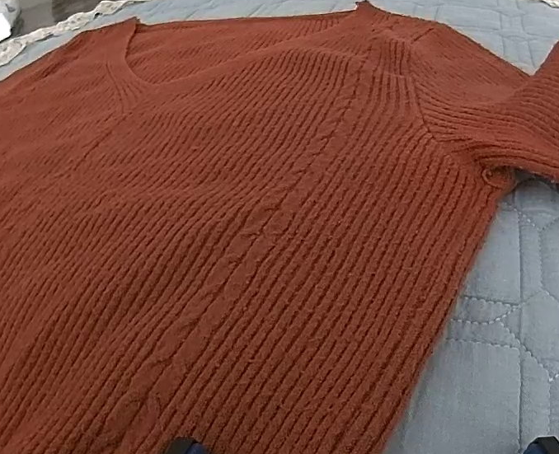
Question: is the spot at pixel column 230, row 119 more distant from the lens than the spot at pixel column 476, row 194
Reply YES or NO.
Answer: YES.

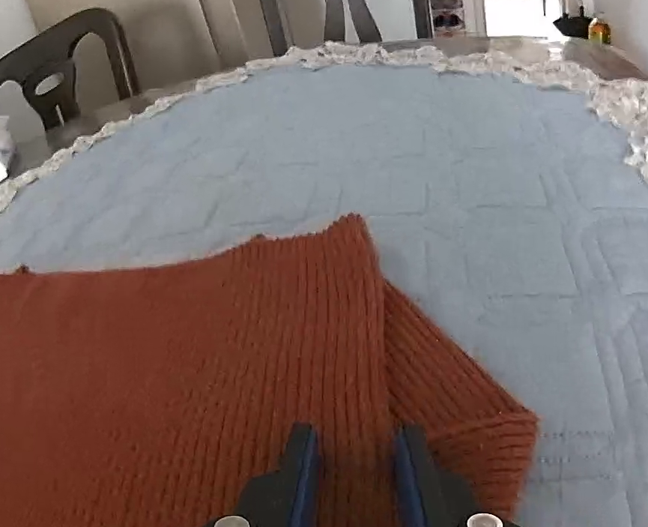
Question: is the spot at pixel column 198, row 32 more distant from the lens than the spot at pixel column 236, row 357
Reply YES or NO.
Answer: YES.

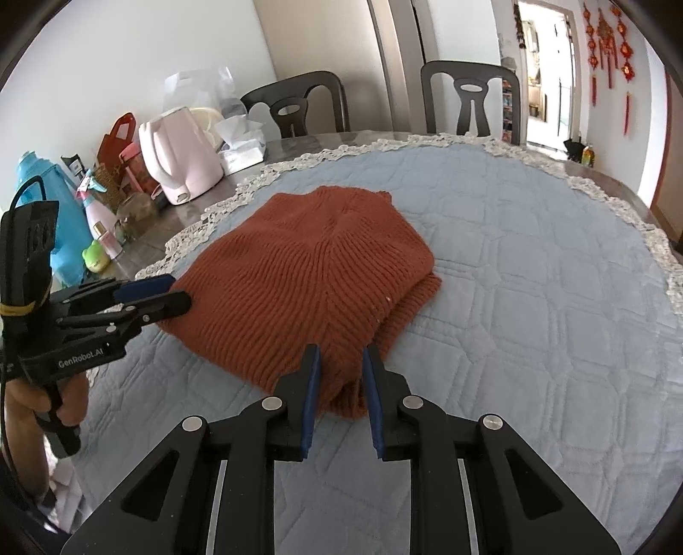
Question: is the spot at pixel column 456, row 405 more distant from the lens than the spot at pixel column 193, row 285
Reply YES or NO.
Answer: NO.

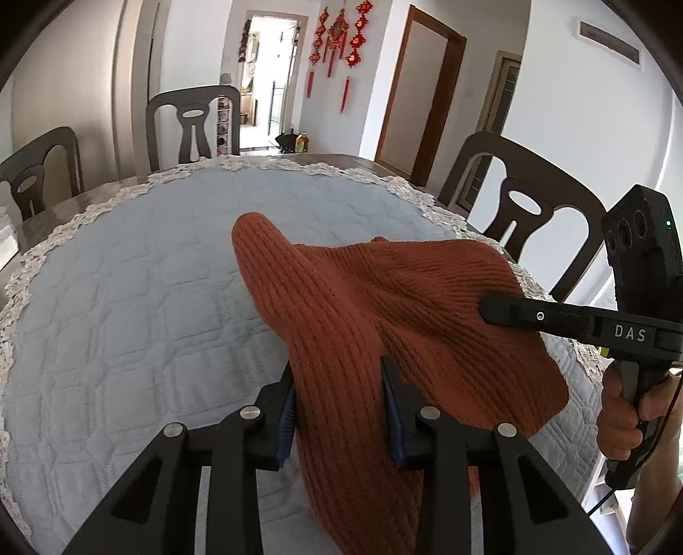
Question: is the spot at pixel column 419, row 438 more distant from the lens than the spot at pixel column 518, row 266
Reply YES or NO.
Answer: NO.

